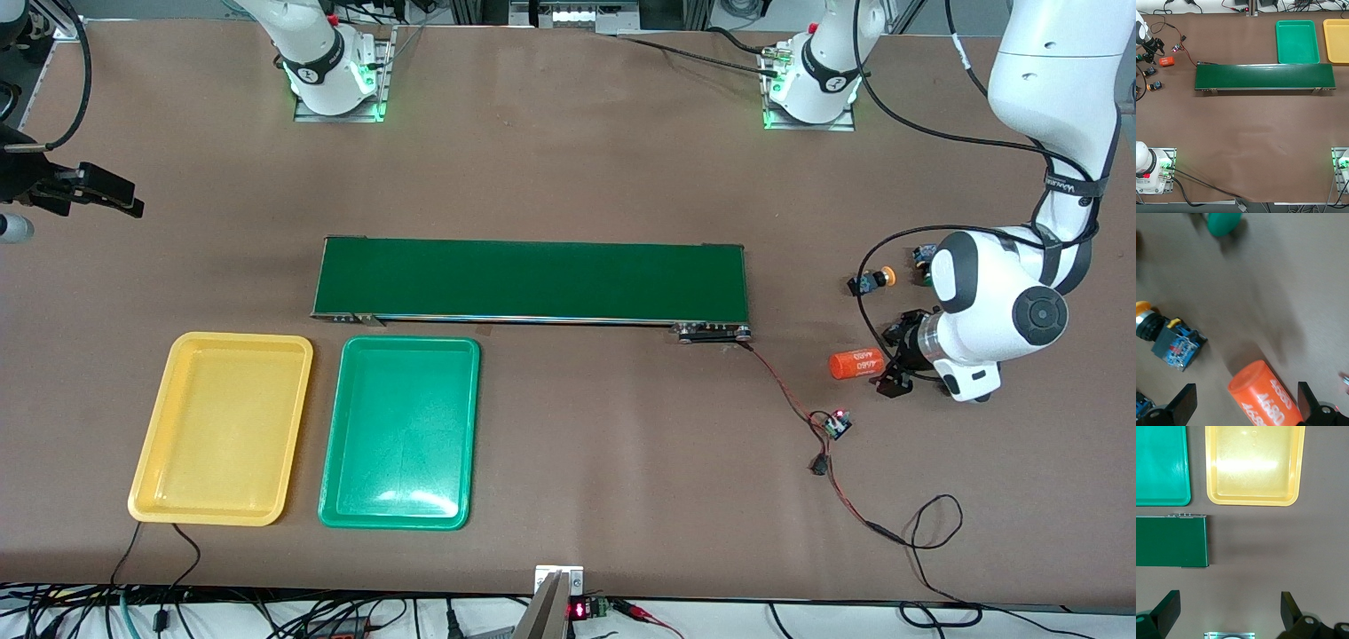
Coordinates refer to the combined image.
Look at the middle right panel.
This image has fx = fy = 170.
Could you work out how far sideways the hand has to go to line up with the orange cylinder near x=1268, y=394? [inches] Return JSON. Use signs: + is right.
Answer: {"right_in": 0.8}
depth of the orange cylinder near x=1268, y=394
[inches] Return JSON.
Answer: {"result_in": 6.3}
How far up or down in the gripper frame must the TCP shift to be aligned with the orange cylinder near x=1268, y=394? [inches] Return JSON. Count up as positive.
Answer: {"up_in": -0.2}
